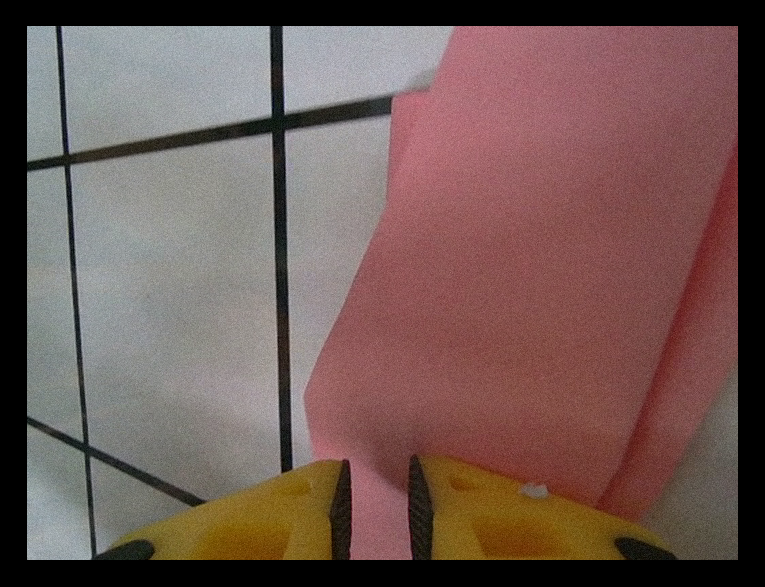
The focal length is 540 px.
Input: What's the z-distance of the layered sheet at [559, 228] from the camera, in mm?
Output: 84
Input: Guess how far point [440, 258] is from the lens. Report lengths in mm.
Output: 96
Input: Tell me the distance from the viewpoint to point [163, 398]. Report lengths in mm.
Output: 155
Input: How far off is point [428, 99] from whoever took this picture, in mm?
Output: 94
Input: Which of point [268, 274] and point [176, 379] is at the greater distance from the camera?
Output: point [176, 379]
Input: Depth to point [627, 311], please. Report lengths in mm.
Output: 80
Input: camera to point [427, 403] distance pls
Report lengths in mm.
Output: 100
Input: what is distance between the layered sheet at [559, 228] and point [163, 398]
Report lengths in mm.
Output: 123
